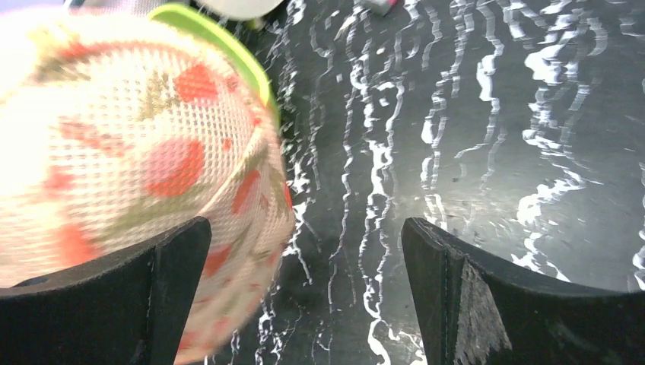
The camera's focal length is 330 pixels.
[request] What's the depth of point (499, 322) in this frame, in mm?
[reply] 73 millimetres
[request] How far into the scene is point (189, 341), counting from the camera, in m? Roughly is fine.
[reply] 0.20 metres
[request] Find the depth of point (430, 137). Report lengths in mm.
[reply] 360 millimetres
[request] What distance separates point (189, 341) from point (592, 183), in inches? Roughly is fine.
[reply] 14 inches
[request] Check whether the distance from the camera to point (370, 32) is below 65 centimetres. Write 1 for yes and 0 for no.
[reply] 1
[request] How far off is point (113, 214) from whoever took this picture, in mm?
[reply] 123 millimetres
